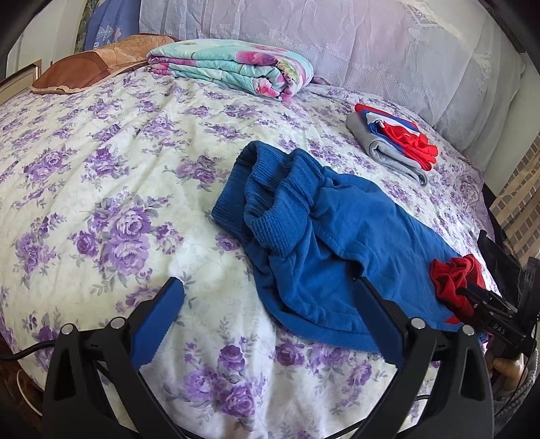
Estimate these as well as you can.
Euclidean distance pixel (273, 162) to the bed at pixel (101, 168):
15.2 centimeters.
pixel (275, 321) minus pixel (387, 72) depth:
-43.3 centimeters.
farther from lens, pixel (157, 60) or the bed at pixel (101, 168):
Pixel (157, 60).
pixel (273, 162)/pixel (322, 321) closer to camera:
Pixel (322, 321).
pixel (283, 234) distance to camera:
11.9 centimeters.
